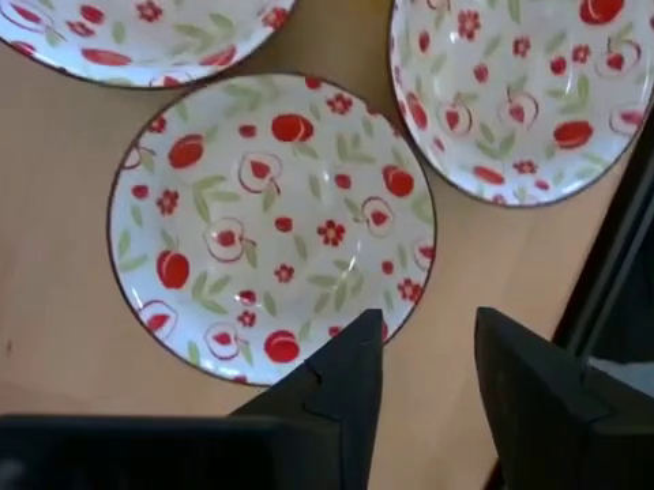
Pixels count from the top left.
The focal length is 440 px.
**Question:** Along the approach axis only, how far from the fingertips to the floral mini bowl at (271, 225)?
**Answer:** 10.8 centimeters.

**Question:** Is the gripper currently to the right of the floral mini bowl at (271, 225), so that it must move left? Yes or no?
**Answer:** Yes.

